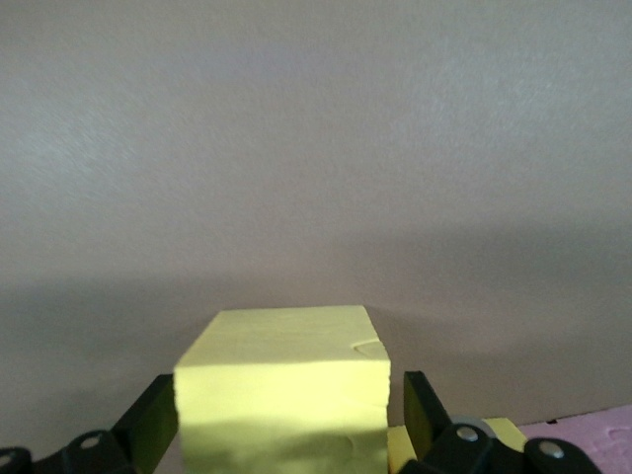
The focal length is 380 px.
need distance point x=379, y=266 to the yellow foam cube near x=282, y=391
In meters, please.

Looks like 0.075 meters.

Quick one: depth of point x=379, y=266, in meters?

The depth is 0.168 meters.

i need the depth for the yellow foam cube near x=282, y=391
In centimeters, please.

About 11.1 centimeters from the camera.

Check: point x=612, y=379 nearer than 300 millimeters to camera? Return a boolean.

True

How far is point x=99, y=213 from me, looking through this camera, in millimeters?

Approximately 167 millimeters.

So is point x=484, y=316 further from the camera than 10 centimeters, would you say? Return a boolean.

True

